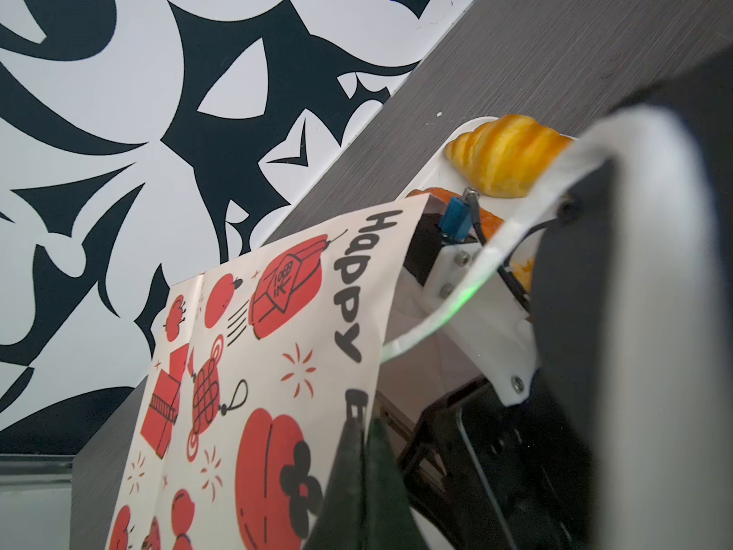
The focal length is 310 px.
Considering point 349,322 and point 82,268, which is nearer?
point 349,322

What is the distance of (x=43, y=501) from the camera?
0.460m

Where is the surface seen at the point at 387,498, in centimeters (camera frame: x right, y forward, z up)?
(0.5, 6.7, -4.4)

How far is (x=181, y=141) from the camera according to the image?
0.378m

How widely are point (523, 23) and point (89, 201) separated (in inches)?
23.30

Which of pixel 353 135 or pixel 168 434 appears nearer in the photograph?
pixel 168 434

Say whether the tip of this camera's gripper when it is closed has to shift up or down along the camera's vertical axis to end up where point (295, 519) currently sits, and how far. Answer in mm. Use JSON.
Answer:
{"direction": "down", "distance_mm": 20}

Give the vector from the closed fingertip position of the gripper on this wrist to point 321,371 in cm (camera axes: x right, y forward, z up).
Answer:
(-1.3, 0.8, 1.7)

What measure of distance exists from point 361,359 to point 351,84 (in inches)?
18.77

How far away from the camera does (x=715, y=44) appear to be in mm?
275

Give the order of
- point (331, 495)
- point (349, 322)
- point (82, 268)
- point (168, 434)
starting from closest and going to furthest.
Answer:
point (331, 495) → point (349, 322) → point (168, 434) → point (82, 268)

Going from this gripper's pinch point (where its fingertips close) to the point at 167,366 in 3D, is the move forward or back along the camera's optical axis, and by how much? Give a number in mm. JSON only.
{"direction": "forward", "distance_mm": 120}

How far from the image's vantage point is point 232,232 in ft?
1.544

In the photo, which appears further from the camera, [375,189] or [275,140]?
[275,140]

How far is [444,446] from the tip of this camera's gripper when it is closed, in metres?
0.041

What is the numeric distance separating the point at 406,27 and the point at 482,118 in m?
0.236

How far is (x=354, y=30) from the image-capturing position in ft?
1.407

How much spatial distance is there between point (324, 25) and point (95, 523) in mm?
672

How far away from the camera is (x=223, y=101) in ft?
1.252

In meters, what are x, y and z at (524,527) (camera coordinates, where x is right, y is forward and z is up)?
(0.052, 0.104, -0.077)

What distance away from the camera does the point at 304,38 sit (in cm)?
39.9

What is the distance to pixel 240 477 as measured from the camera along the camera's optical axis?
0.113 meters

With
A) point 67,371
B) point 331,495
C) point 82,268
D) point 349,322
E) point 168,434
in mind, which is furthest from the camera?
point 67,371

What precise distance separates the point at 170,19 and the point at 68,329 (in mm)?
390

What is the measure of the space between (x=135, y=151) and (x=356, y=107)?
31.4 cm

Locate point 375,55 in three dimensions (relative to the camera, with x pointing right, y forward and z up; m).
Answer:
(0.014, 0.462, 0.318)

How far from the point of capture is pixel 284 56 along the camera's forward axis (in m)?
0.395
